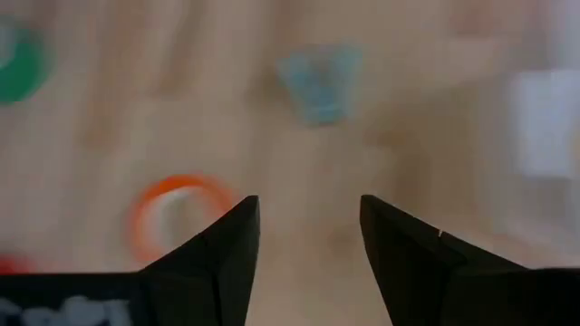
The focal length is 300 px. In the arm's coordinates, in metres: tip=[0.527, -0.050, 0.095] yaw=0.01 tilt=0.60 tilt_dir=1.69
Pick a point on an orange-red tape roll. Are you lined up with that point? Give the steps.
Orange-red tape roll: pixel (177, 222)
Spot straight below the gripper: (315, 222)
Error right in the image ≈ -0.097 m
Error up in the image ≈ 0.001 m
Image right, in the arm's axes = (cos(yaw), sin(yaw)) = (cos(0.01), sin(0.01)) = (1.000, 0.010)
Image up, in the arm's axes = (-sin(yaw), cos(yaw)) = (-0.010, 1.000)
Move = error right · image right + error up · image up = -0.097 · (1.000, 0.010) + 0.001 · (-0.010, 1.000) = (-0.097, 0.000) m
Goal = tip + move = (0.527, -0.050) + (-0.097, 0.000) = (0.430, -0.050) m
Length of the move = √((-0.097)² + 0.000²) = 0.097 m
Lined up (within 0.02 m)? 0.097 ≥ 0.02, so no
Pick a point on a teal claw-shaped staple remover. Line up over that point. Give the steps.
Teal claw-shaped staple remover: pixel (317, 82)
Spot straight below the gripper: (315, 222)
Error right in the image ≈ 0.004 m
Error up in the image ≈ 0.099 m
Image right, in the arm's axes = (cos(yaw), sin(yaw)) = (cos(0.01), sin(0.01)) = (1.000, 0.010)
Image up, in the arm's axes = (-sin(yaw), cos(yaw)) = (-0.010, 1.000)
Move = error right · image right + error up · image up = 0.004 · (1.000, 0.010) + 0.099 · (-0.010, 1.000) = (0.003, 0.099) m
Goal = tip + move = (0.527, -0.050) + (0.003, 0.099) = (0.530, 0.049) m
Length of the move = √(0.003² + 0.099²) = 0.099 m
Lined up before the move (within 0.02 m)? 0.099 ≥ 0.02, so no
